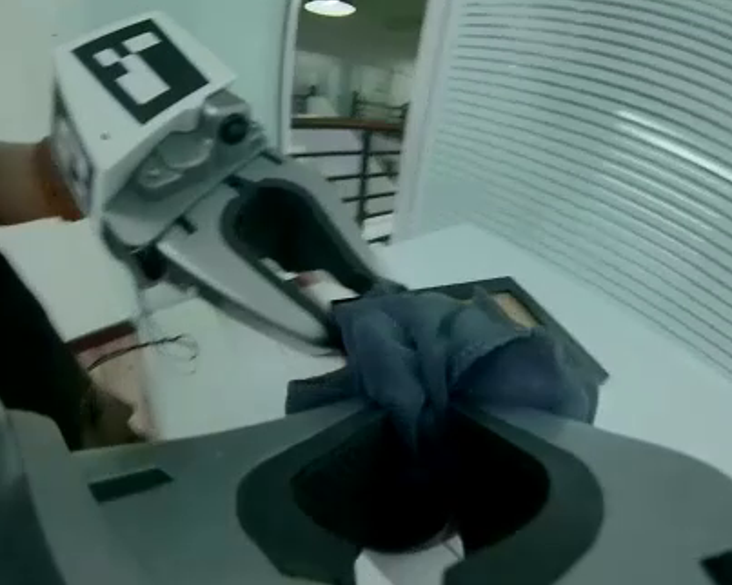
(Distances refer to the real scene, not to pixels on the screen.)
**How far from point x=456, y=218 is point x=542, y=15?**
Around 16.5 inches.

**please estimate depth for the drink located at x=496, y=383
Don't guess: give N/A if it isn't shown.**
N/A

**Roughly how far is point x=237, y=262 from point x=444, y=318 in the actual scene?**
Around 3.9 inches.

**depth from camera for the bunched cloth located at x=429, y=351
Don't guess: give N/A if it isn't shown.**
Around 4.1 inches.

